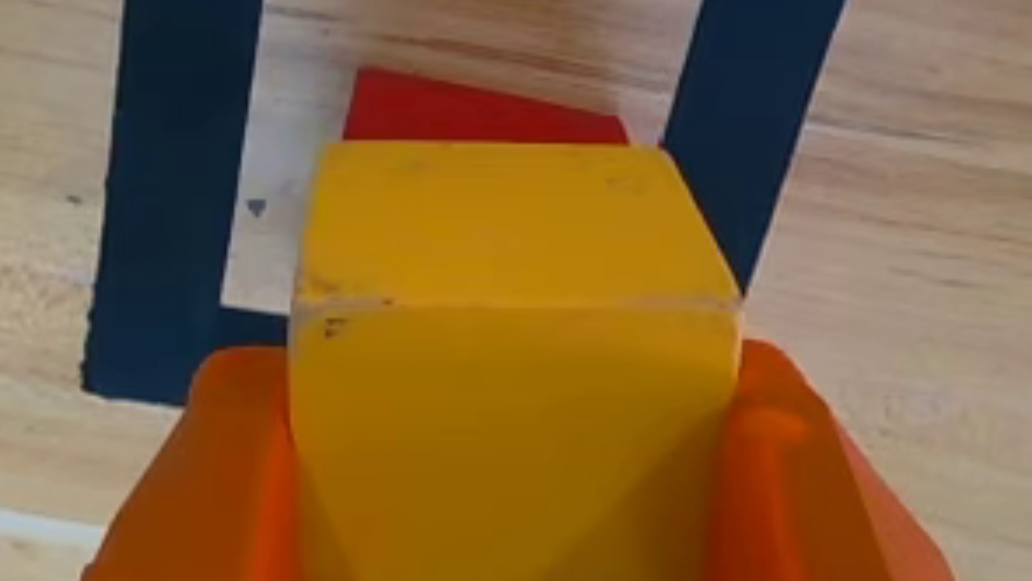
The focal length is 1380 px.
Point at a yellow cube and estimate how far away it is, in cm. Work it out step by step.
Pixel: (519, 309)
Edge pixels: (292, 399), (729, 399)
Size in the image = 729 - 292 = 437 px
Actual size ~ 4.0 cm
Depth = focal length * actual size / size in the image = 1380 * 4.0 / 437 = 12.6 cm
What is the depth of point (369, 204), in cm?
13.7
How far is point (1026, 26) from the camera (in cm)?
19.9
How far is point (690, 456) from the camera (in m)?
0.127
